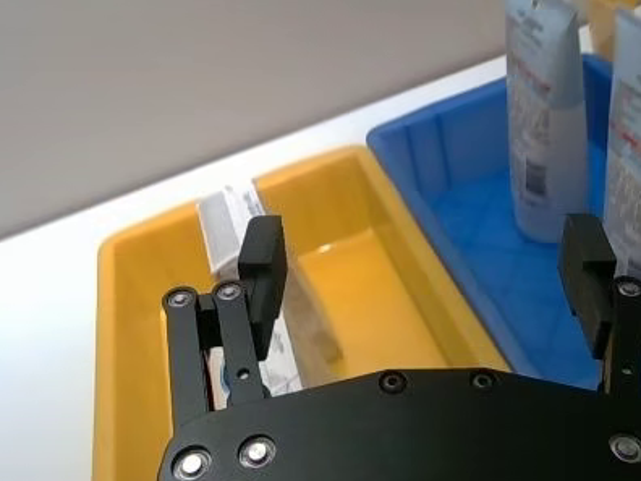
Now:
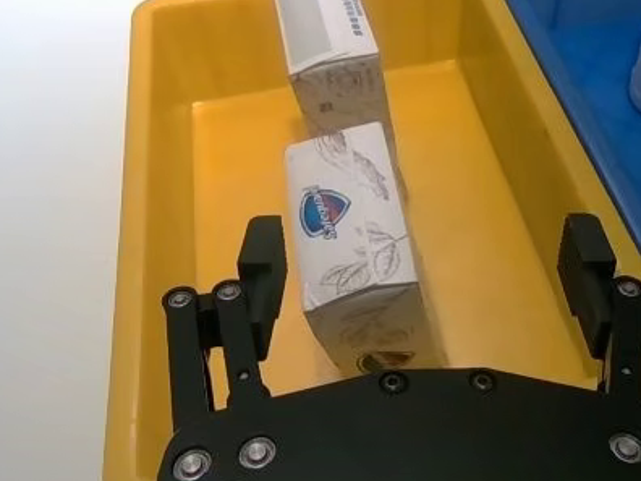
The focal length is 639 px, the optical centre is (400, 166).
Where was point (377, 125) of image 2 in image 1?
hidden
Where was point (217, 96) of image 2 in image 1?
hidden
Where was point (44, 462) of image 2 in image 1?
out of view
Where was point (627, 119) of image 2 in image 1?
[518, 247]
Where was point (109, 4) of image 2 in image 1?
[82, 243]
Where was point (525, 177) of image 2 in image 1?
[430, 314]
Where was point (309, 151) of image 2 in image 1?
hidden
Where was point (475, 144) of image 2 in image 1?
[395, 296]
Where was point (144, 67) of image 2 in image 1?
[108, 290]
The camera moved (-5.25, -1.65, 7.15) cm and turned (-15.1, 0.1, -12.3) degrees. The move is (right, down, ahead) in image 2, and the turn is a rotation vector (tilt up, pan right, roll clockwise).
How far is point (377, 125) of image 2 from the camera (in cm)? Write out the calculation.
In image 1: hidden, so can't triangulate
Estimated depth ≈ 22.6 cm
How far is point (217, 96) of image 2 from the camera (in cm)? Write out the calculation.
In image 1: hidden, so can't triangulate
Estimated depth ≈ 37.4 cm
